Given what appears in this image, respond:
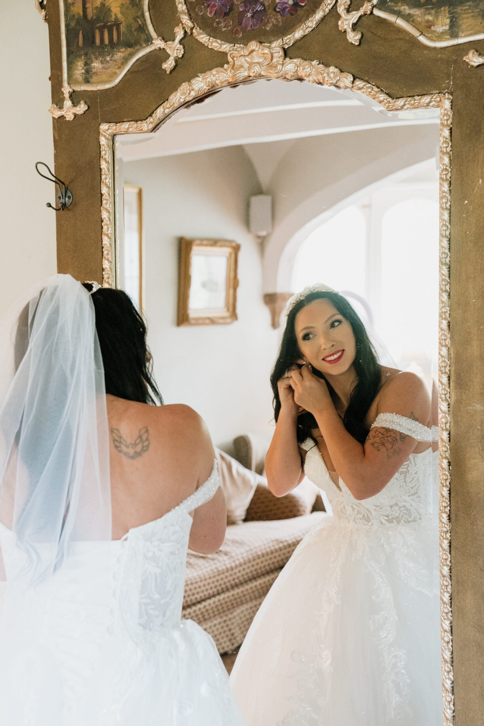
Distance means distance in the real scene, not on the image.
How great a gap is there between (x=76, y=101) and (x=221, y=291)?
776 mm

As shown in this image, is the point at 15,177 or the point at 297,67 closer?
the point at 297,67

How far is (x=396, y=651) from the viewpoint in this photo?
154 centimetres

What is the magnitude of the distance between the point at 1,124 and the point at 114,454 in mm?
1525

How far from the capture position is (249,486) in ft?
5.83

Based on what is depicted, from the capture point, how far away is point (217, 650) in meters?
1.42

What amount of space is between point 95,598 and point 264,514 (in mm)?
624

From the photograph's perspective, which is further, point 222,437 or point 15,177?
point 15,177

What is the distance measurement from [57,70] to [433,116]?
3.86 feet

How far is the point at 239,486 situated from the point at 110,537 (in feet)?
1.95

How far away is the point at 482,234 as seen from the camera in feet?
4.84

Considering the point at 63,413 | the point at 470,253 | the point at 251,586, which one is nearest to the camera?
the point at 63,413

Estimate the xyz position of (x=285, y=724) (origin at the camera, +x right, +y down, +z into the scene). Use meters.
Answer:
(0.11, 0.93, 1.53)

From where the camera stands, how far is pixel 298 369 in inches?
66.1

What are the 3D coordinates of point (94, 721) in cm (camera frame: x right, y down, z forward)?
(-30, 73, 120)

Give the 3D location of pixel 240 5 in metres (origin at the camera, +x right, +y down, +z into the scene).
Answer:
(0.00, -0.99, 1.65)

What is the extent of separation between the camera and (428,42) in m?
1.49

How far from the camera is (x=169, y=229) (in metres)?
1.82

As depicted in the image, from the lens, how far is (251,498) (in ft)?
5.81

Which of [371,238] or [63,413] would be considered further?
[371,238]

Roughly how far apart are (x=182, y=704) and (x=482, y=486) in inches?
34.7

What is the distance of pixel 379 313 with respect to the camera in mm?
1592

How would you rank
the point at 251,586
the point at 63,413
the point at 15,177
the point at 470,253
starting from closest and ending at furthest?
1. the point at 63,413
2. the point at 470,253
3. the point at 251,586
4. the point at 15,177
